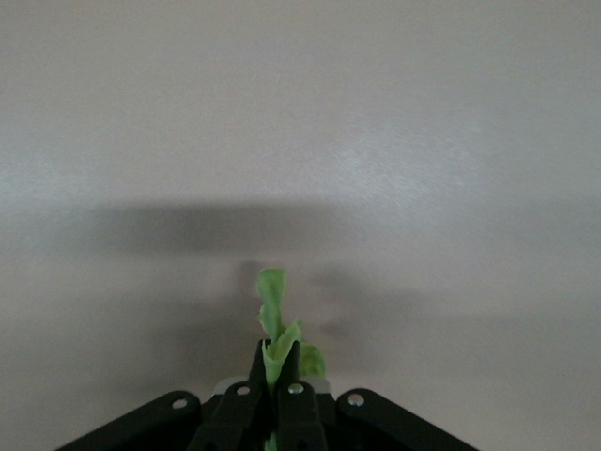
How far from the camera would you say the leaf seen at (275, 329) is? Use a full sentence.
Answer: In this image, the depth of the leaf seen at (275, 329) is roughly 17.0 cm.
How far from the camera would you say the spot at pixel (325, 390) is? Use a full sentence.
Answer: In this image, the depth of the spot at pixel (325, 390) is roughly 14.7 cm.
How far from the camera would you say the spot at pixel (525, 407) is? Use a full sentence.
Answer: In this image, the depth of the spot at pixel (525, 407) is roughly 20.7 cm.
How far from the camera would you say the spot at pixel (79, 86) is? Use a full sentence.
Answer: In this image, the depth of the spot at pixel (79, 86) is roughly 20.0 cm.
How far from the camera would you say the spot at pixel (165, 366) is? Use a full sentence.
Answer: In this image, the depth of the spot at pixel (165, 366) is roughly 20.8 cm.
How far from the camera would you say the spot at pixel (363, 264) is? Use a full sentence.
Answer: In this image, the depth of the spot at pixel (363, 264) is roughly 20.3 cm.
